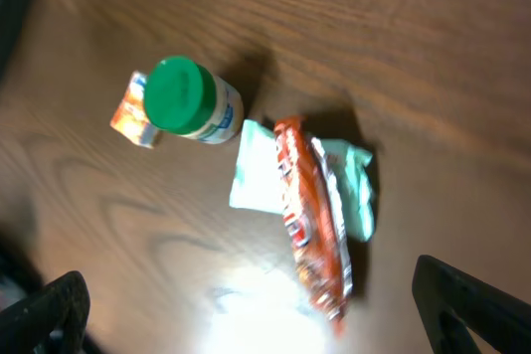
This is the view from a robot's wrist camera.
**Question:** After mirroring the image top-to-bottom, which would appear higher, the green-lidded jar or the teal packet near [257, 188]?
**Answer:** the teal packet

**Question:** If y counts upward from the bottom of the image, does min(y of the teal packet near [257, 188], y of the green-lidded jar) equal the y of the teal packet near [257, 188]?
**Answer:** yes

